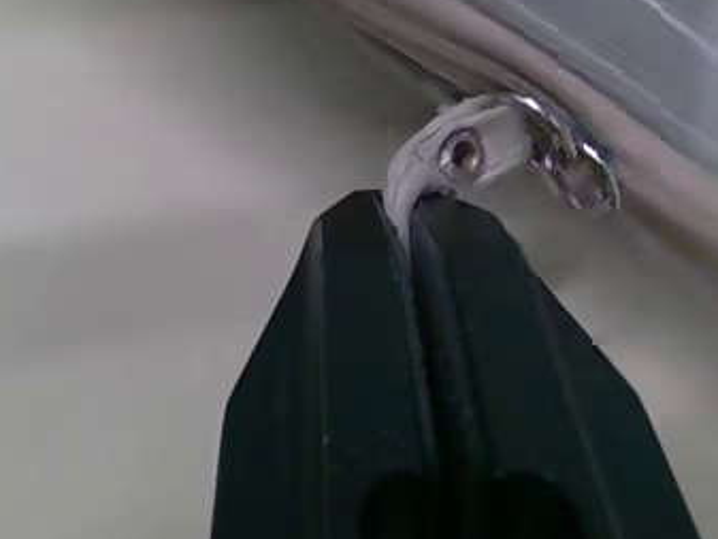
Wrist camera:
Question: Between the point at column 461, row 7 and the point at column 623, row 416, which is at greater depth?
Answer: The point at column 461, row 7, I'd say.

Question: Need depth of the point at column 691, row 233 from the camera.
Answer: Around 10 cm.

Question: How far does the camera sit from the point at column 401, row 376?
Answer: It's roughly 6 cm from the lens.

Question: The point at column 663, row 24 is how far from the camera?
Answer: Around 12 cm.

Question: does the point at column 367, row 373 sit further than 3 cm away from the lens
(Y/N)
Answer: Y

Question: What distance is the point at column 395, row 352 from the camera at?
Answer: The point at column 395, row 352 sits about 7 cm away.

